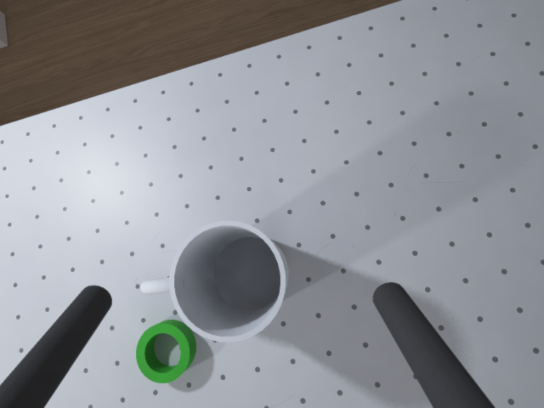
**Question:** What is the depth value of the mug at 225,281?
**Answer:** approximately 28.7 cm

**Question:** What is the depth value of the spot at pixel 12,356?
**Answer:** approximately 29.1 cm

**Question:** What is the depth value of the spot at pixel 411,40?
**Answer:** approximately 31.9 cm

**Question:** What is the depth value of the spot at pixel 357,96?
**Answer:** approximately 31.3 cm

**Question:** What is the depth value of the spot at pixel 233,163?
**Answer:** approximately 31.0 cm

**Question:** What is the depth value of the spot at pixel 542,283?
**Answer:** approximately 27.5 cm

